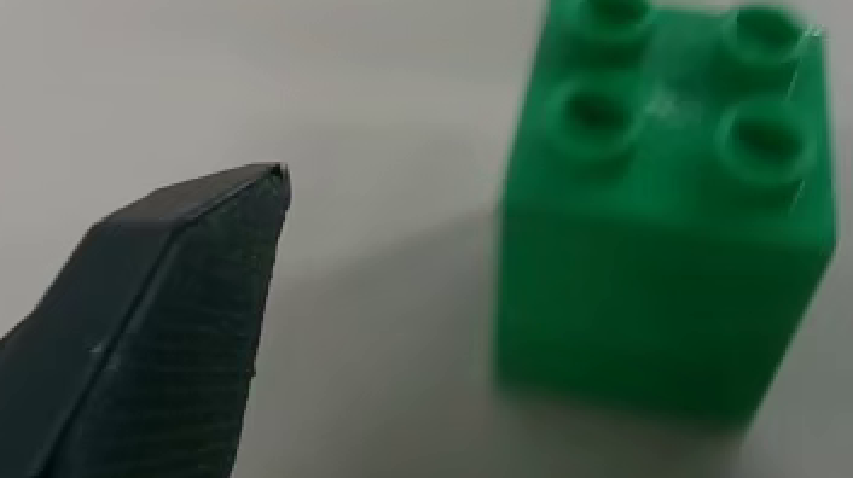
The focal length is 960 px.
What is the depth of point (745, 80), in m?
0.096
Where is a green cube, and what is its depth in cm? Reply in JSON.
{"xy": [668, 194], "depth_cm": 8.8}
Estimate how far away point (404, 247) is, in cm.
12.0
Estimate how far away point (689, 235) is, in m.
0.086
